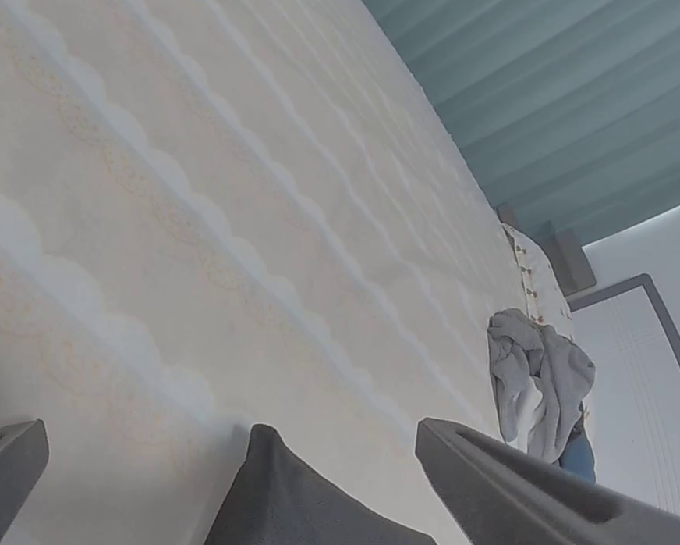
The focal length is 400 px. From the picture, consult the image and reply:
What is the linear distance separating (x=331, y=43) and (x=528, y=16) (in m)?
1.141

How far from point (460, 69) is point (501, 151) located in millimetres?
371

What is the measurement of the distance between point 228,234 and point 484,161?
160.3 cm

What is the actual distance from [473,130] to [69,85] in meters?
1.592

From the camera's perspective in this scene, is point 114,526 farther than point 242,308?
No

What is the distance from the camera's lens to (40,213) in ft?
0.356

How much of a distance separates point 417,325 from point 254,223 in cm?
20.4

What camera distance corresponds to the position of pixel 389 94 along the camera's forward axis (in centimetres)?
63.9

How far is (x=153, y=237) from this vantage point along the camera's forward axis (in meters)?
0.148

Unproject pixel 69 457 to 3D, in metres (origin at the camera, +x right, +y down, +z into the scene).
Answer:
(-0.075, 0.057, 0.096)

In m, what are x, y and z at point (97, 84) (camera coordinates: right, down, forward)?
(-0.102, -0.082, 0.142)

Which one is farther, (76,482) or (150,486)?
(150,486)

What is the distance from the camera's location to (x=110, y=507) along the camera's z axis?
0.101 metres

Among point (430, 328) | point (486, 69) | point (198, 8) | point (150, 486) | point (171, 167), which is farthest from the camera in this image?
point (486, 69)

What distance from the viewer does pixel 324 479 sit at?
0.586 feet

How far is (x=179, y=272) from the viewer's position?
15.5 cm

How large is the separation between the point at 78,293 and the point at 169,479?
0.072m

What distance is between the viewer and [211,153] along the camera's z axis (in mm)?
196

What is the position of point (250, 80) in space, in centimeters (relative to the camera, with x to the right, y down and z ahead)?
(-5.7, -13.4, 25.7)

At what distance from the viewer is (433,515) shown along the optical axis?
0.933 feet

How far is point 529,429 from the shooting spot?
1.826ft

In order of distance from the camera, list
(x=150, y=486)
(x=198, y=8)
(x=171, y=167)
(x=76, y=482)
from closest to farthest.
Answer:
(x=76, y=482)
(x=150, y=486)
(x=171, y=167)
(x=198, y=8)

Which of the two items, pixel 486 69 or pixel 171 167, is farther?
pixel 486 69
